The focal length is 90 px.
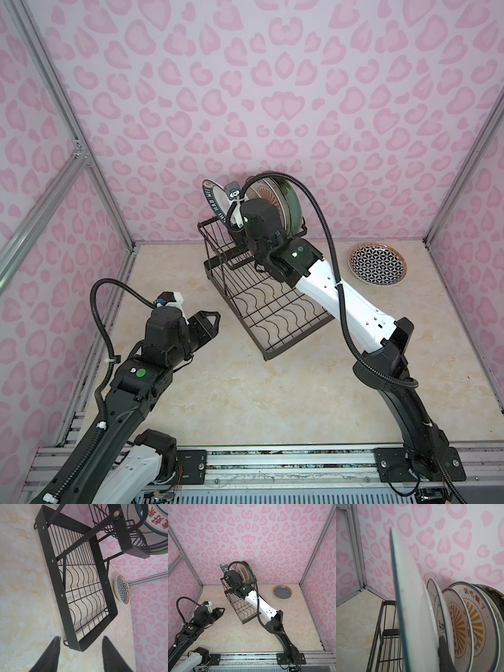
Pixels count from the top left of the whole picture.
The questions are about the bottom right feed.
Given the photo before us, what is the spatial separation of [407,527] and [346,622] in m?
0.466

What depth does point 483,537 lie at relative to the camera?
0.275 metres

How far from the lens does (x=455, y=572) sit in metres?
0.364

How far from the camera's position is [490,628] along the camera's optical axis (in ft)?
0.474

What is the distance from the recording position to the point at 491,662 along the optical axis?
0.133m

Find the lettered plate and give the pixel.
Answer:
(415, 605)

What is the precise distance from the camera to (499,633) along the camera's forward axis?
133mm

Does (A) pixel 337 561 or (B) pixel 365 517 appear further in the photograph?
(A) pixel 337 561

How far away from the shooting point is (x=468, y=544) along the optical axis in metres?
0.301

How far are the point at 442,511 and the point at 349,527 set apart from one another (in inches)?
16.11

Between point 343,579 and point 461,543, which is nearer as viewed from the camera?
point 461,543

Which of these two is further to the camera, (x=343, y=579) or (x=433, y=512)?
(x=343, y=579)

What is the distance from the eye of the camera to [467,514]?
0.271 meters

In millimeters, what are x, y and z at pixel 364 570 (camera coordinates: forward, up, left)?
(611, 96, 325)

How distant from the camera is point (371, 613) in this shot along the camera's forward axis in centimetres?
52.0

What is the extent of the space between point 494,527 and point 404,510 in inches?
11.93

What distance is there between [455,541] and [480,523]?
0.087 metres

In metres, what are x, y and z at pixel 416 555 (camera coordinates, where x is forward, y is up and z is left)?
(0.411, 0.128, 0.014)
